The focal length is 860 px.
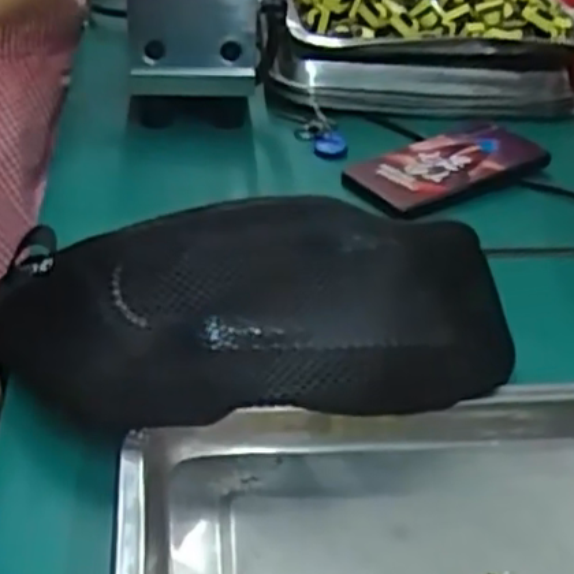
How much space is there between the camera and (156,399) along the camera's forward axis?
1.273 feet

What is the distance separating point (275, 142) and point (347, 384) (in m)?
0.364

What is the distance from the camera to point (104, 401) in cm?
39.3

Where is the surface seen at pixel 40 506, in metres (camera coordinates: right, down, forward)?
(-0.119, 0.105, 0.407)

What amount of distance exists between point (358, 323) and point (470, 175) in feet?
0.910

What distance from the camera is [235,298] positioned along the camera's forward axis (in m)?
0.424

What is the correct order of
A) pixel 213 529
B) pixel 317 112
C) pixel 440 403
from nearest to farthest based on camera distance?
1. pixel 213 529
2. pixel 440 403
3. pixel 317 112

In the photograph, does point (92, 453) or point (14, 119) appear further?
point (14, 119)

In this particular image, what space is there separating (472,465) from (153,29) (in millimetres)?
443

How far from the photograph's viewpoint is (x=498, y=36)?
79.2 cm

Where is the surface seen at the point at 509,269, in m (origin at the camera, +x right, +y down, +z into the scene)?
(0.148, -0.012, 0.577)

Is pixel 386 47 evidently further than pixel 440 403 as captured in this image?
Yes

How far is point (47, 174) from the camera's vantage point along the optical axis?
81.3cm

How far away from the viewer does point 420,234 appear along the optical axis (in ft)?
1.533

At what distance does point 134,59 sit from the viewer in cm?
69.9

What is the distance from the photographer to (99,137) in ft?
2.454

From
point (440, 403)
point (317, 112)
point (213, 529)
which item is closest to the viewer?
point (213, 529)

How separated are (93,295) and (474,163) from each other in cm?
35.7

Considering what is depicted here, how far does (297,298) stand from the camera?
428mm

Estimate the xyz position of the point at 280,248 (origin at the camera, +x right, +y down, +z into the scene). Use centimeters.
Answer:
(-0.3, -2.0, 43.4)

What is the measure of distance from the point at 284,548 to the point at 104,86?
49.3 cm

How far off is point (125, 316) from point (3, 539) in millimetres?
124

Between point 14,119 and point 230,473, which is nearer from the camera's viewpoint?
point 230,473
